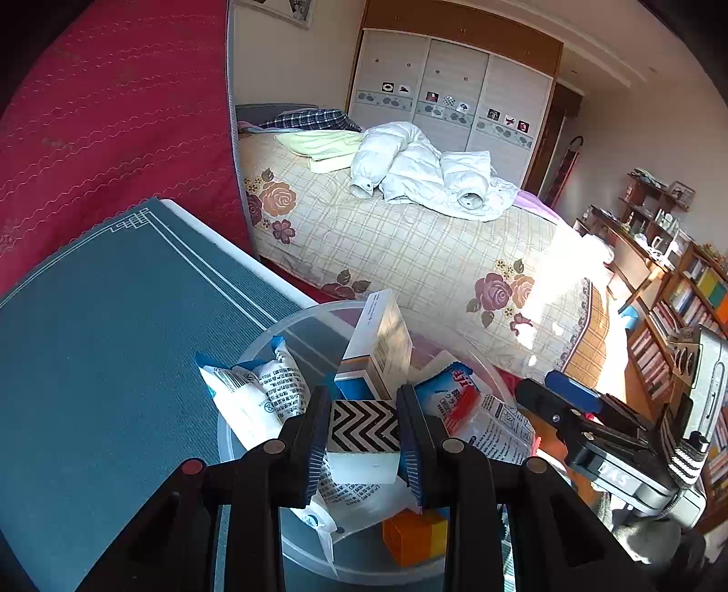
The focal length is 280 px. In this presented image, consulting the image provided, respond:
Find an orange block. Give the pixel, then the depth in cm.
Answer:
(417, 537), 12.3 cm

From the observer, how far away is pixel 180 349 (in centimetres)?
22.1

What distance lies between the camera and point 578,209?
9.546 ft

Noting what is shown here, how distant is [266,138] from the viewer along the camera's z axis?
2.893 ft

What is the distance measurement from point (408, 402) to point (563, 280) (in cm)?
105.7

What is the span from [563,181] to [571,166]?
0.287m

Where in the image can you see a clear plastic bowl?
(307, 339)

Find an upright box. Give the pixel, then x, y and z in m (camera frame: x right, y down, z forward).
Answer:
[380,346], at (0.009, 0.017, 0.183)

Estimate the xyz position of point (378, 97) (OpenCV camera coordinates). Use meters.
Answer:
(0.150, -2.714, 2.616)

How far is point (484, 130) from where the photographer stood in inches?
100.55

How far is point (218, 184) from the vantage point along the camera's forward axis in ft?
1.971

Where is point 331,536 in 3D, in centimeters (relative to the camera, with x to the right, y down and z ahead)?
(-1.7, 10.6, 10.8)

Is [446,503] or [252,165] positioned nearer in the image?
[446,503]

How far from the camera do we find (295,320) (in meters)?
0.229

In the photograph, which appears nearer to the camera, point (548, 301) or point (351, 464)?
point (351, 464)

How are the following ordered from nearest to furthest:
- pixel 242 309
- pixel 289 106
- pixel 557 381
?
pixel 557 381
pixel 242 309
pixel 289 106

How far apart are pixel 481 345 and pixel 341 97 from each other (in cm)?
320.1

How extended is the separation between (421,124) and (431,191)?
273.2 centimetres

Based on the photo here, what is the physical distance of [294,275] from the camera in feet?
3.059

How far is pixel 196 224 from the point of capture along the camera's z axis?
368 millimetres

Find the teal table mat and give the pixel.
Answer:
[113, 341]
